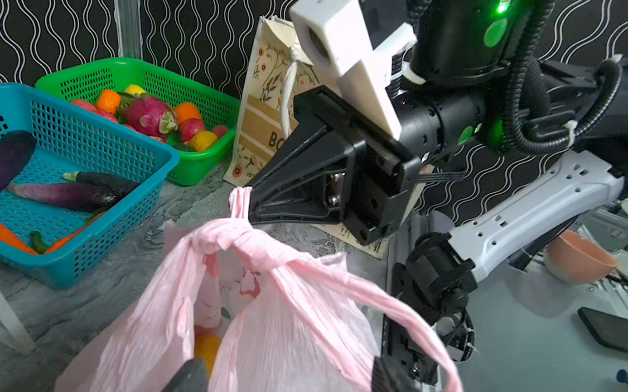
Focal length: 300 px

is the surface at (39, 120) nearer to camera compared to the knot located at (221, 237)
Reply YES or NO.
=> NO
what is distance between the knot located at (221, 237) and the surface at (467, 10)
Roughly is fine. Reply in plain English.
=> The knot located at (221, 237) and the surface at (467, 10) are 19 cm apart.
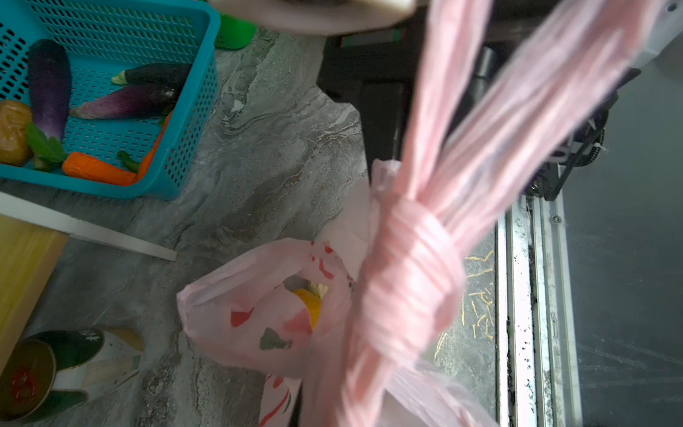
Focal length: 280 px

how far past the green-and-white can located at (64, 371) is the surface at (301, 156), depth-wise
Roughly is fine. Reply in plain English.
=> From the camera, the surface at (301, 156) is more distant than the green-and-white can located at (64, 371) by 19 cm.
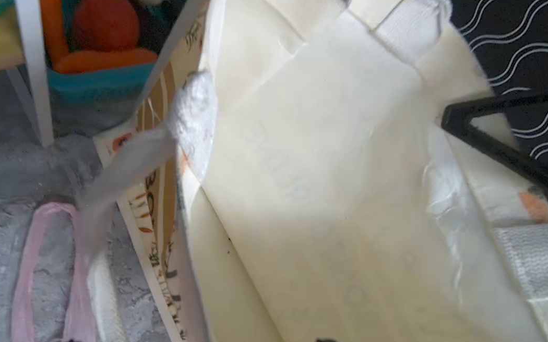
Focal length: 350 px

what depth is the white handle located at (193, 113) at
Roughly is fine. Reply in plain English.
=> In camera coordinates, the white handle located at (193, 113) has a depth of 13 cm.
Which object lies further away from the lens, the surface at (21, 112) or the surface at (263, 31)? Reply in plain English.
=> For the surface at (21, 112) versus the surface at (263, 31), the deeper object is the surface at (21, 112).
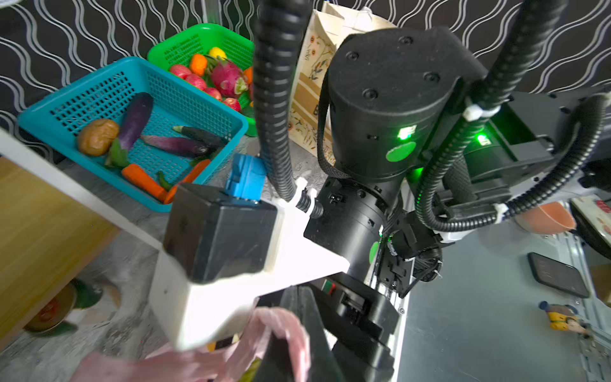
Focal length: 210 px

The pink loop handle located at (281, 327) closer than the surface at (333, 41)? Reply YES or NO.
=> YES
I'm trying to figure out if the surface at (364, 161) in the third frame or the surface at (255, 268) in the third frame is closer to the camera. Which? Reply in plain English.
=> For the surface at (364, 161) in the third frame versus the surface at (255, 268) in the third frame, closer to the camera is the surface at (364, 161) in the third frame.
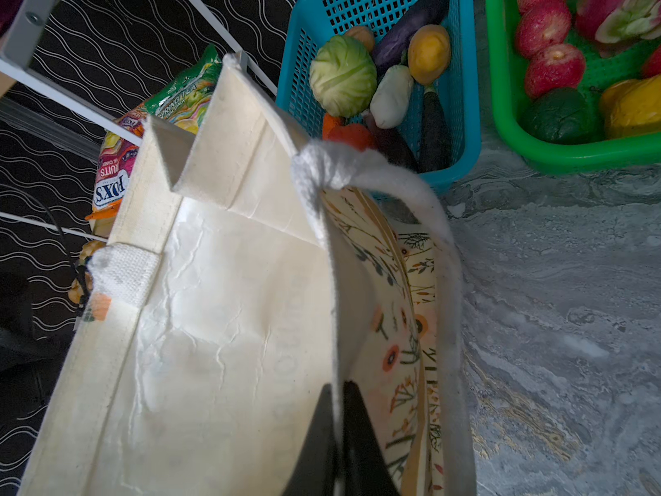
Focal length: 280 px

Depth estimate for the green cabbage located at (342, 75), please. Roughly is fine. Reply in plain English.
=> The green cabbage located at (342, 75) sits 37 cm from the camera.
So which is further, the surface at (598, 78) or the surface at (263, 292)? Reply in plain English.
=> Out of the surface at (598, 78) and the surface at (263, 292), the one further from the camera is the surface at (598, 78).
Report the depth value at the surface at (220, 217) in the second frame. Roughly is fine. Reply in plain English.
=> In camera coordinates, the surface at (220, 217) in the second frame has a depth of 38 cm.
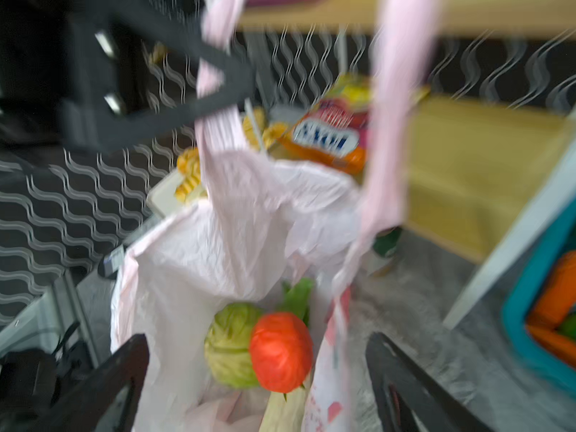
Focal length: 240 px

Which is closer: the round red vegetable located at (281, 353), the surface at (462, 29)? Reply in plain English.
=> Checking the round red vegetable located at (281, 353) against the surface at (462, 29), the one with less depth is the surface at (462, 29).
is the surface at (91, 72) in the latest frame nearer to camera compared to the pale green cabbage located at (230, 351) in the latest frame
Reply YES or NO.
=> YES
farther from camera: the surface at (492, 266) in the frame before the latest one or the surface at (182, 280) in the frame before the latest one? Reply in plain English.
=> Between the surface at (182, 280) in the frame before the latest one and the surface at (492, 266) in the frame before the latest one, the one that lies farther from the camera is the surface at (492, 266) in the frame before the latest one.
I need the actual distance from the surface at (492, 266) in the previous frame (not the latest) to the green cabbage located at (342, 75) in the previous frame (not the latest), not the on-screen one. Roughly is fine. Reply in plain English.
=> In the real scene, the surface at (492, 266) in the previous frame (not the latest) and the green cabbage located at (342, 75) in the previous frame (not the latest) are separated by 30 cm, point to point.
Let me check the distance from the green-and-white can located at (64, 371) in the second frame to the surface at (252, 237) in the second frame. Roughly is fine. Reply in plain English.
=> distance from the green-and-white can located at (64, 371) in the second frame to the surface at (252, 237) in the second frame is roughly 21 cm
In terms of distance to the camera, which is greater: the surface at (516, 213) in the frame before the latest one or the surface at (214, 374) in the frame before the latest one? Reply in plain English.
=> Of the surface at (516, 213) in the frame before the latest one and the surface at (214, 374) in the frame before the latest one, the one sitting further away is the surface at (516, 213) in the frame before the latest one.
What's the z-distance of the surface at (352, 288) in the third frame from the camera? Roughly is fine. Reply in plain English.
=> In camera coordinates, the surface at (352, 288) in the third frame has a depth of 32 cm.
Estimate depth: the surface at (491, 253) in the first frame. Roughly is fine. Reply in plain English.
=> The camera is separated from the surface at (491, 253) in the first frame by 41 cm.
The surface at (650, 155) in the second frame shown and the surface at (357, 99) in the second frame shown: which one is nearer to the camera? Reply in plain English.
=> Of the surface at (650, 155) in the second frame shown and the surface at (357, 99) in the second frame shown, the one in front from the camera's view is the surface at (357, 99) in the second frame shown.
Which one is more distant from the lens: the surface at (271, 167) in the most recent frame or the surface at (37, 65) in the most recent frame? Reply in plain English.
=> Comparing how far the surface at (271, 167) in the most recent frame and the surface at (37, 65) in the most recent frame are from the camera, the farther is the surface at (271, 167) in the most recent frame.
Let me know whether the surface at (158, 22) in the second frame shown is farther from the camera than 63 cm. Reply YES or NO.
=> NO
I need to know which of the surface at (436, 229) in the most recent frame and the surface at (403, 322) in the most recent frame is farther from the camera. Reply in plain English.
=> Looking at the surface at (436, 229) in the most recent frame and the surface at (403, 322) in the most recent frame, the one further back is the surface at (403, 322) in the most recent frame.
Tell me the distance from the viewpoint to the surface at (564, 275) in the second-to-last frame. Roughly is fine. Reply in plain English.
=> The surface at (564, 275) in the second-to-last frame is at a depth of 28 cm.
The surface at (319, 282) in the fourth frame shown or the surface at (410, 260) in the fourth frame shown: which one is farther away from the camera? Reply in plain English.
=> Between the surface at (319, 282) in the fourth frame shown and the surface at (410, 260) in the fourth frame shown, the greater distance from the camera belongs to the surface at (410, 260) in the fourth frame shown.
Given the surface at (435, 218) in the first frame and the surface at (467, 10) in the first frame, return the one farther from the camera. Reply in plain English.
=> Looking at the surface at (435, 218) in the first frame and the surface at (467, 10) in the first frame, the one further back is the surface at (435, 218) in the first frame.
